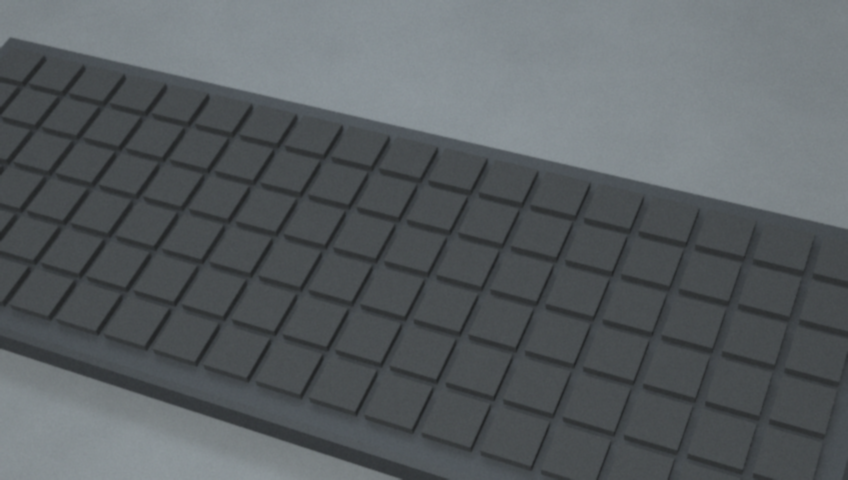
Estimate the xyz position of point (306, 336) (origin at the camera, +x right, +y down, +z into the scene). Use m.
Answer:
(-0.038, 0.031, 0.422)

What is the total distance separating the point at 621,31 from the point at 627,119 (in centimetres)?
4.9

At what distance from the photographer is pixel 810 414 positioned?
0.384 metres

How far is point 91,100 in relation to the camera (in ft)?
1.666

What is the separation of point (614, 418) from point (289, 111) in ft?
0.591

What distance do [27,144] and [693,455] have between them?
0.271 metres

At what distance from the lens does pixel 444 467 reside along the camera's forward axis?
390 millimetres

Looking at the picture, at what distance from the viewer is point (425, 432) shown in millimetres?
394

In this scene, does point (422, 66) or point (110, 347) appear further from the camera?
point (422, 66)

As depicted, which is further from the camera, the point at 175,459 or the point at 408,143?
the point at 408,143

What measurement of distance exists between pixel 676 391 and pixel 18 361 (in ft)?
0.725

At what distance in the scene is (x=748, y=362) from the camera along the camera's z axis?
401 mm

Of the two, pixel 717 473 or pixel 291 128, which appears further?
pixel 291 128

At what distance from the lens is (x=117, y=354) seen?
43.0 cm

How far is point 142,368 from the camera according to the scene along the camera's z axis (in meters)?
0.425

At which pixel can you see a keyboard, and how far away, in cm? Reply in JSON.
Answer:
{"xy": [409, 288], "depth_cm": 43.0}

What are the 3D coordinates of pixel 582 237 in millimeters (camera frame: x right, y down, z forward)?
(52, -1, 436)

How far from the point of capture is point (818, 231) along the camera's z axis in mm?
431
